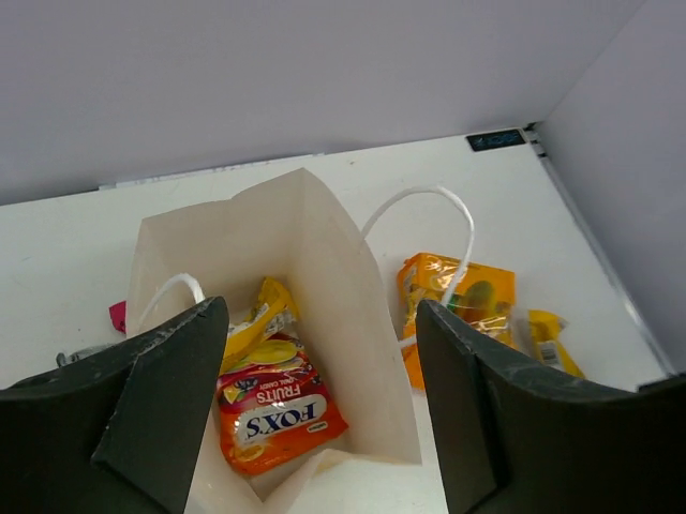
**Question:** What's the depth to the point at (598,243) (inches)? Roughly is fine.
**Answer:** 26 in

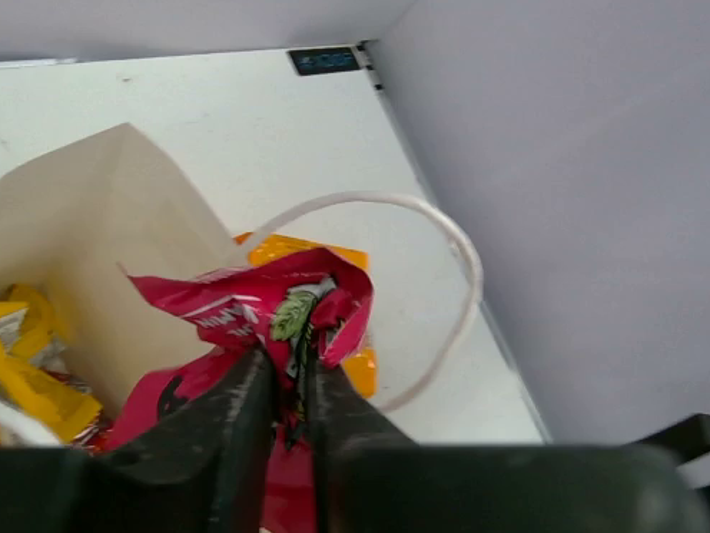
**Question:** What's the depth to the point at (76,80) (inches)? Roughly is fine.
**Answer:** 20 in

